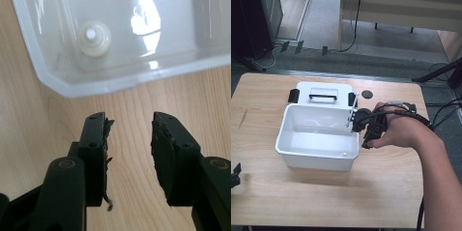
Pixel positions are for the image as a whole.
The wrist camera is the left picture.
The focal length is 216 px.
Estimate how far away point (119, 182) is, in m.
0.28
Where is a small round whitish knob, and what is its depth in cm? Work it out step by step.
Position in the image: (94, 41)
Endpoints: (94, 21), (94, 56)
Size in the image = 56 - 21 = 35 px
Physical size ≈ 3.7 cm
Depth = focal length * physical size / size in the image = 216 * 3.7 / 35 = 22.8 cm
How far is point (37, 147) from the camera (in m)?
0.26
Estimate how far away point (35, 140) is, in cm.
25.7
